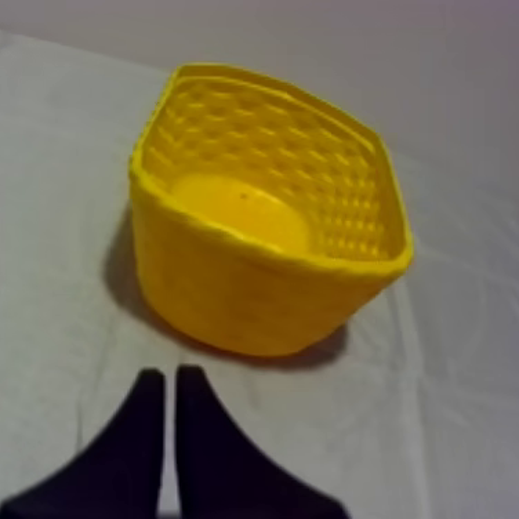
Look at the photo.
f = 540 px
<question>how wide the yellow latticed plastic basket is? Roughly is fine.</question>
<answer>approximately 16 cm</answer>
